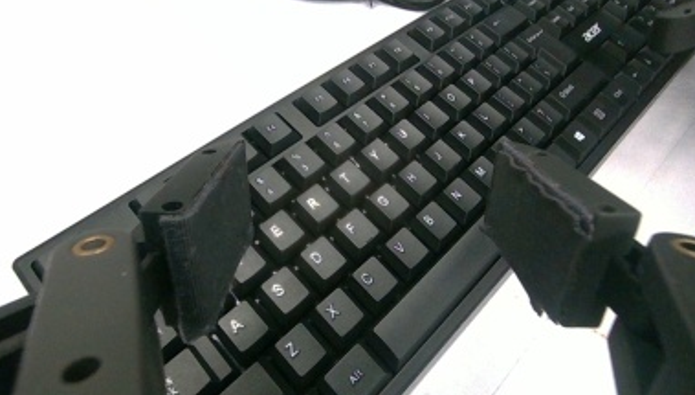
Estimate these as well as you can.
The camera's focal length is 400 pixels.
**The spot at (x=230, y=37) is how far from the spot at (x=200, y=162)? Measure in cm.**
About 16.8 centimetres

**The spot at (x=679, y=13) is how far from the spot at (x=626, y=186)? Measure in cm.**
About 8.6 centimetres

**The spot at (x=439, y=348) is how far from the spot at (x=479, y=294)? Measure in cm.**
About 2.8 centimetres

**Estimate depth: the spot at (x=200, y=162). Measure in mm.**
About 96 millimetres

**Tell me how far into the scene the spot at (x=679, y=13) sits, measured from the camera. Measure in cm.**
About 19.6 centimetres

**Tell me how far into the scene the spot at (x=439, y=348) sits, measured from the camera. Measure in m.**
About 0.148 metres

